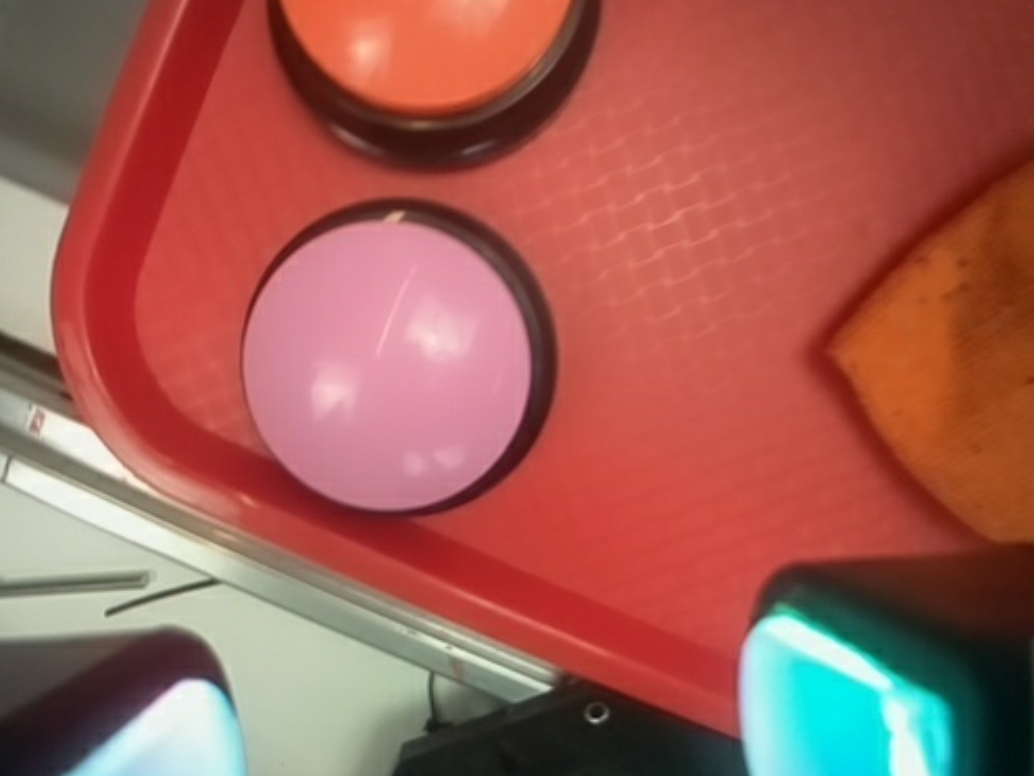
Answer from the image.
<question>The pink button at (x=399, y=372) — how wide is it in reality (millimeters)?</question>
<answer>~75 millimeters.</answer>
